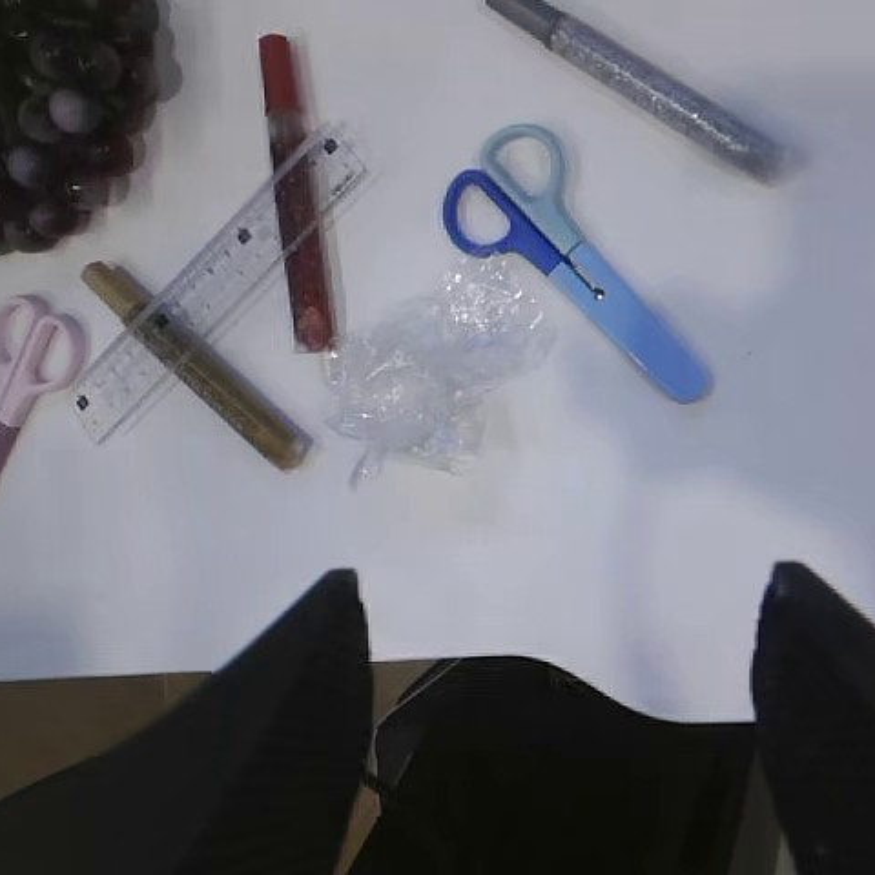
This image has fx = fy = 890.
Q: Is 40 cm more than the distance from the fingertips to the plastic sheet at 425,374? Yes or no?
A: Yes.
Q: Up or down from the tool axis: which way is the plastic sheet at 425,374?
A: Down.
